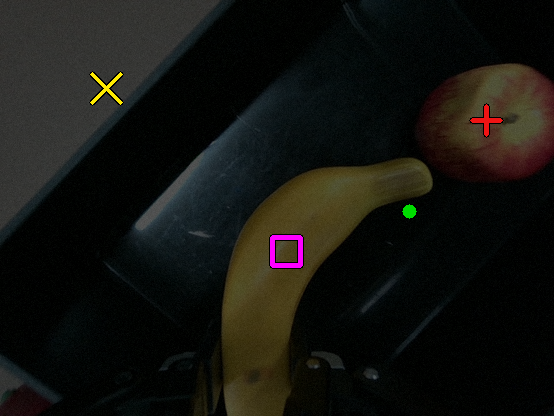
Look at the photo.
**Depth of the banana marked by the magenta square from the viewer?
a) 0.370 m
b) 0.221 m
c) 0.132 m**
c)

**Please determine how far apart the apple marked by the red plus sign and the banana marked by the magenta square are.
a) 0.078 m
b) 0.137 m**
b)

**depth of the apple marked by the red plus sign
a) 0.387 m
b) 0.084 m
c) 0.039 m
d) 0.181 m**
d)

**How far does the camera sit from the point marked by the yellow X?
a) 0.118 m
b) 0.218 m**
b)

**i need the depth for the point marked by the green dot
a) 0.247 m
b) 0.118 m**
a)

